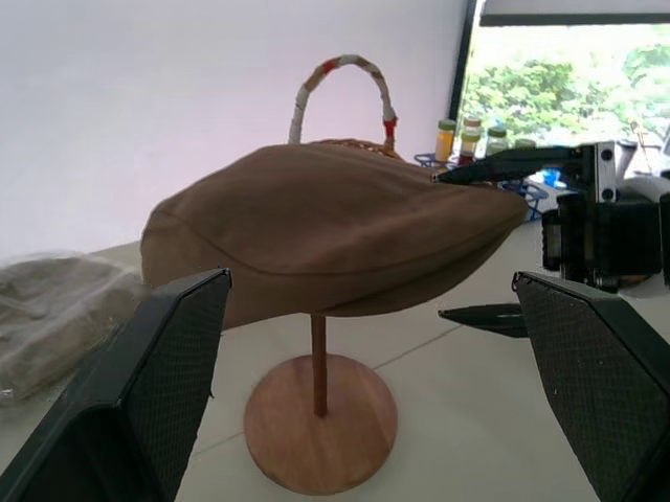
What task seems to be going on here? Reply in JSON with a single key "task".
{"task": "placing a brown fabric item on a wooden stand, or taking it off"}
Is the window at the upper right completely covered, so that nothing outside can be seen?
No, green foliage can be seen through the window.
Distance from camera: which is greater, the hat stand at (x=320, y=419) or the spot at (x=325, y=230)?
hat stand
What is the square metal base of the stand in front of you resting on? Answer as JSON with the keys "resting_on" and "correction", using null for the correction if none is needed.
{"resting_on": "a pale, smooth surface", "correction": "The base is round and looks wooden, not square and metal."}
